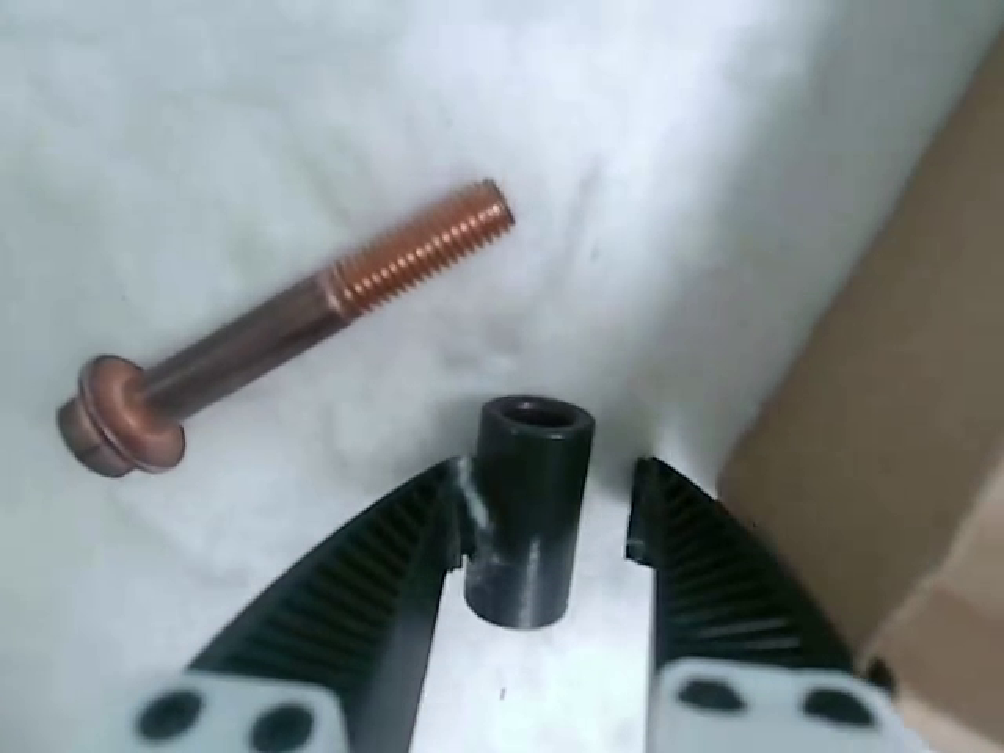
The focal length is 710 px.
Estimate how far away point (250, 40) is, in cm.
11.4
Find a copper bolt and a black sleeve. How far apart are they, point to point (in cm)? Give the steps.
Copper bolt: at (284, 330), depth ≈ 12.1 cm
Black sleeve: at (532, 509), depth ≈ 12.0 cm
Difference in the image plane ≈ 5.2 cm
Depth difference = 12.1 − 12.0 = 0.1 cm
Distance = √(difference in the image plane² + depth difference²) = √(5.2² + 0.1²) = 5.2 cm
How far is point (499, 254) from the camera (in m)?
0.12
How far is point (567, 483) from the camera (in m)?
0.12
